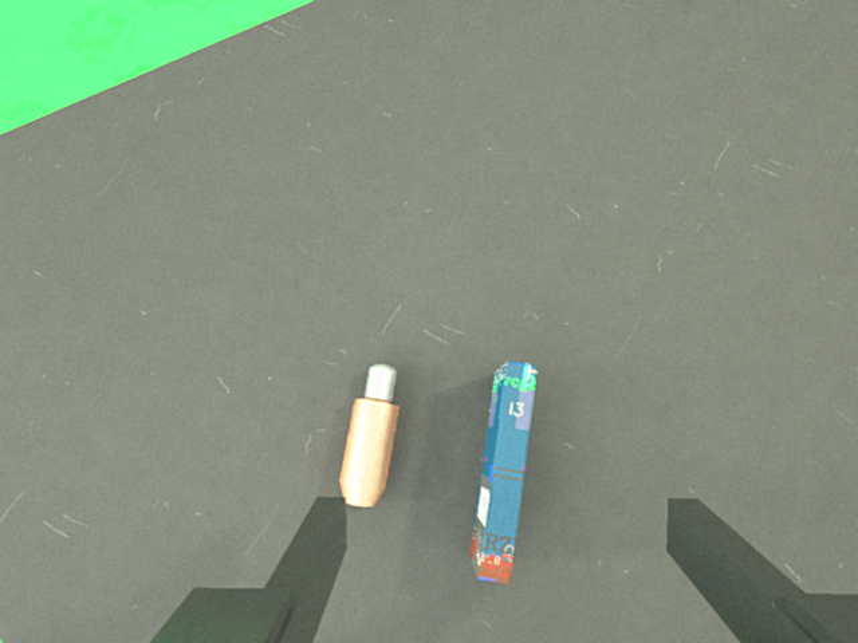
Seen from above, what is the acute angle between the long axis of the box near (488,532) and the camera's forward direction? 9°.
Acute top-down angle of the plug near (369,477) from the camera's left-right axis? 81°.
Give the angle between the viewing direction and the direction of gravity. 12°.
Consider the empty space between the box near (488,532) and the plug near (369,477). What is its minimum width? 35 millimetres.
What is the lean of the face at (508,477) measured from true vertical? 90°.
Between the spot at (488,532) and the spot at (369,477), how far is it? 46 millimetres.
